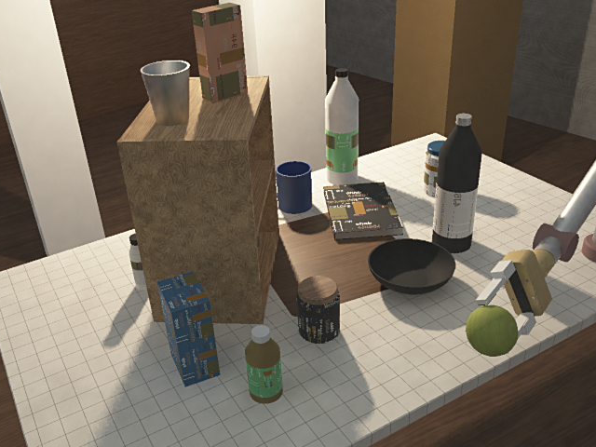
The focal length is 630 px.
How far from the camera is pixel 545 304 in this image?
3.680ft

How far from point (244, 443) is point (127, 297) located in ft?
1.581

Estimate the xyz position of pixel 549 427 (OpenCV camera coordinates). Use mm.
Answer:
(791, 643, 2006)

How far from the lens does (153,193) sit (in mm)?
1102

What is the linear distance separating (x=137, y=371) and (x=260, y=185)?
44.7 centimetres

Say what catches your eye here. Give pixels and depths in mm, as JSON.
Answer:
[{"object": "mug", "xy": [294, 187], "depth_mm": 1570}, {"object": "box", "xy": [220, 51], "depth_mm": 1161}, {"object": "bottle", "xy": [342, 131], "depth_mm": 1650}]

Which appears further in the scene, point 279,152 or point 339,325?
point 279,152

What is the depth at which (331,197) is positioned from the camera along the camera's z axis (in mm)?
1633

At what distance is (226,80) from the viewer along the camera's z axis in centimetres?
119.4

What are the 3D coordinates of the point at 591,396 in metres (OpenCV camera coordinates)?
(0.969, 0.570, 2.112)

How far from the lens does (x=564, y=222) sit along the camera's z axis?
4.030 ft

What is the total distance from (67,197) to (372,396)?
210.2cm

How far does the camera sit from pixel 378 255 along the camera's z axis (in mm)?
1376

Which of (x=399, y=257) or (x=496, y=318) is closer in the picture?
(x=496, y=318)

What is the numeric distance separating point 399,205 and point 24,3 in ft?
5.564

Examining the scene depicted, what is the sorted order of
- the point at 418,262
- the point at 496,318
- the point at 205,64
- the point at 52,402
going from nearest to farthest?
the point at 496,318
the point at 52,402
the point at 205,64
the point at 418,262

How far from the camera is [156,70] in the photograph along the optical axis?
3.662 feet

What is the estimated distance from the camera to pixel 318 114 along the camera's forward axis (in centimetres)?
288.1
